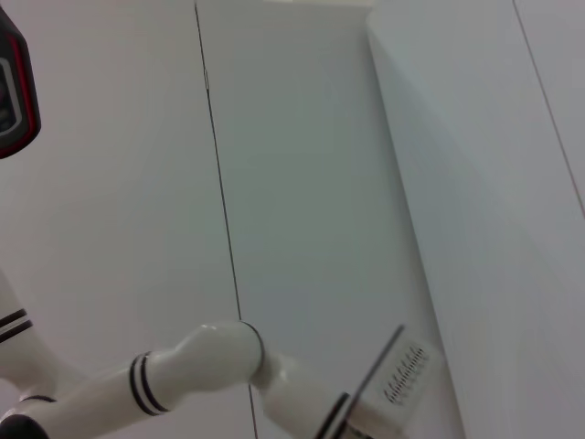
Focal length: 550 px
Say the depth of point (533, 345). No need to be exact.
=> Approximately 80 centimeters.
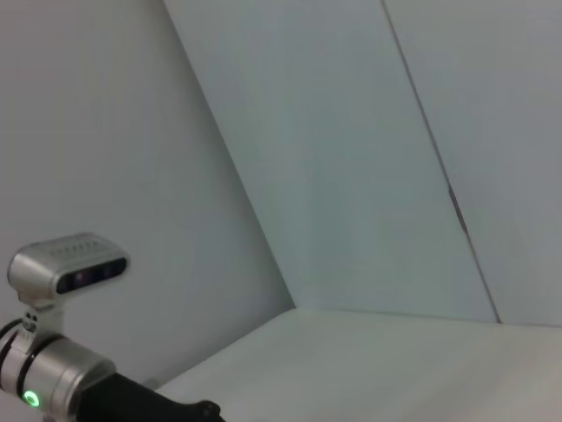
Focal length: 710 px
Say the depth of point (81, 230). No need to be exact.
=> Approximately 96 centimeters.
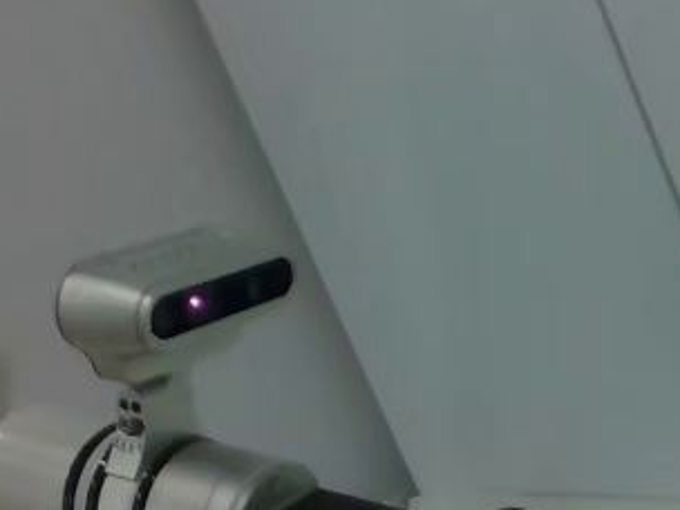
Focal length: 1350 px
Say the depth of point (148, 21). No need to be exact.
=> Approximately 105 centimeters.
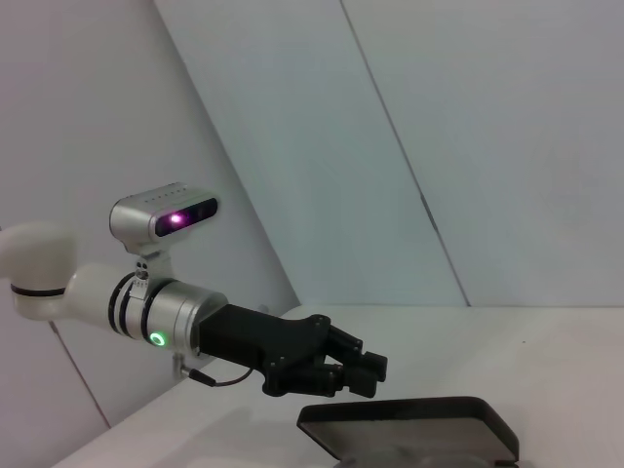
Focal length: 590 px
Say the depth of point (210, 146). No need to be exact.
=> Approximately 101 centimeters.
